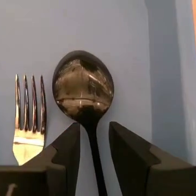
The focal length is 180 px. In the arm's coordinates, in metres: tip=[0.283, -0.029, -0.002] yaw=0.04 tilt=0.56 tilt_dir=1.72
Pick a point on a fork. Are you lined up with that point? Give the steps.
Fork: at (29, 145)
Going straight down, the gripper lands at: (93, 128)
Gap right in the picture: about -0.041 m
Gap up in the picture: about -0.011 m
Picture right, in the arm's axes = (cos(yaw), sin(yaw)) = (cos(0.04), sin(0.04)) = (0.999, 0.040)
Picture up, in the arm's axes = (-sin(yaw), cos(yaw)) = (-0.040, 0.999)
Move = gap right * picture right + gap up * picture up = -0.041 * (0.999, 0.040) + (-0.011) * (-0.040, 0.999) = (-0.041, -0.013) m
New position = tip + move = (0.283, -0.029) + (-0.041, -0.013) = (0.242, -0.042) m
Length of the move = sqrt((-0.041)^2 + (-0.013)^2) = 0.043 m
Lined up (within 0.02 m)? 0.043 >= 0.02, so no
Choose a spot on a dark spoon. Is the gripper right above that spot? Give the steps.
Dark spoon: at (82, 86)
Going straight down, the gripper lands at: (93, 128)
Gap right in the picture: about -0.006 m
Gap up in the picture: about 0.024 m
Picture right, in the arm's axes = (cos(yaw), sin(yaw)) = (cos(0.04), sin(0.04)) = (0.999, 0.040)
Picture up, in the arm's axes = (-sin(yaw), cos(yaw)) = (-0.040, 0.999)
Move = gap right * picture right + gap up * picture up = -0.006 * (0.999, 0.040) + 0.024 * (-0.040, 0.999) = (-0.007, 0.024) m
New position = tip + move = (0.283, -0.029) + (-0.007, 0.024) = (0.276, -0.005) m
Length of the move = sqrt((-0.007)^2 + 0.024^2) = 0.025 m
Lined up (within 0.02 m)? 0.025 >= 0.02, so no
